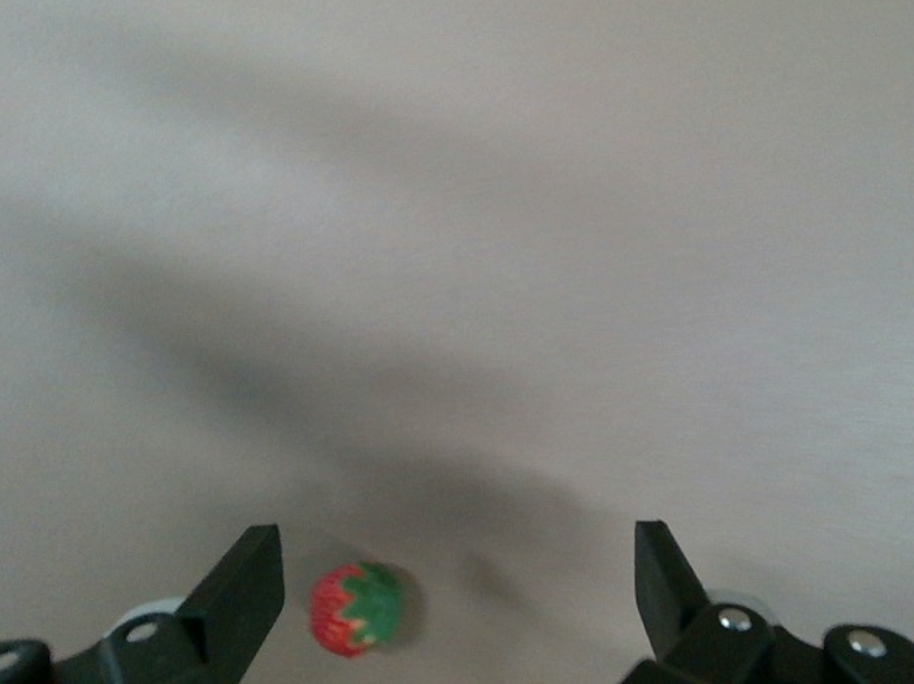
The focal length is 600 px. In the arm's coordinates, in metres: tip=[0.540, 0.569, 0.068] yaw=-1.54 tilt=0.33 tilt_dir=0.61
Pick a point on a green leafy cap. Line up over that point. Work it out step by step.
Green leafy cap: pixel (357, 608)
Spot straight below the gripper: (501, 498)
Error right in the image ≈ -0.050 m
Error up in the image ≈ -0.037 m
Image right, in the arm's axes = (cos(yaw), sin(yaw)) = (cos(-1.54), sin(-1.54)) = (0.031, -1.000)
Image up, in the arm's axes = (-sin(yaw), cos(yaw)) = (1.000, 0.031)
Move = error right · image right + error up · image up = -0.050 · (0.031, -1.000) + (-0.037) · (1.000, 0.031) = (-0.039, 0.049) m
Target = tip + move = (0.540, 0.569) + (-0.039, 0.049) = (0.501, 0.618) m
Length of the move = √((-0.039)² + 0.049²) = 0.063 m
Lined up before moving (within 0.02 m)? 0.063 ≥ 0.02, so no
